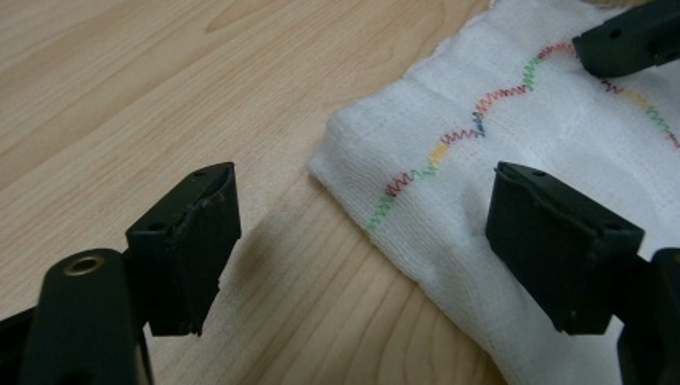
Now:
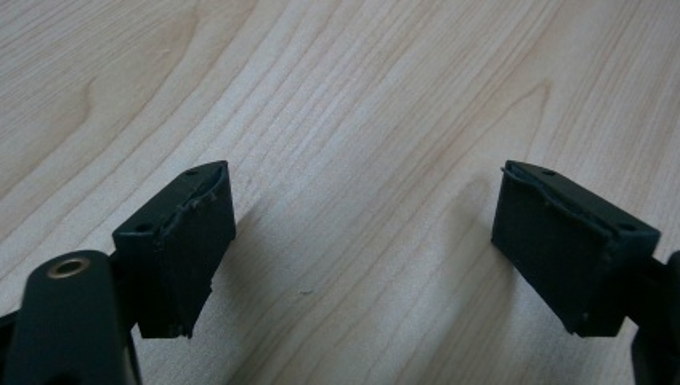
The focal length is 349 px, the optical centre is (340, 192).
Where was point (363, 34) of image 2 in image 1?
out of view
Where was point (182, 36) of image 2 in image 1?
out of view
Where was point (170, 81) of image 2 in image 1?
out of view
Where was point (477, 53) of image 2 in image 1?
out of view
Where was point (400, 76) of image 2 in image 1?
out of view
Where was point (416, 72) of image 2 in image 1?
out of view
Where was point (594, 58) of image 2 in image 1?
out of view
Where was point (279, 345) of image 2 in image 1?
moved
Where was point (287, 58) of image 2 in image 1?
out of view
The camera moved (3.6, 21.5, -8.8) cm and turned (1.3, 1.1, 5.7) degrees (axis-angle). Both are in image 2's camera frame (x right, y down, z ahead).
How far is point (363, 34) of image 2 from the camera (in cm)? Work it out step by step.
In image 1: out of view, so can't triangulate
Depth by eye ≈ 13.6 cm
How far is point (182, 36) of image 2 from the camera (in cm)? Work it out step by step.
In image 1: out of view, so can't triangulate
Depth by eye ≈ 13.6 cm
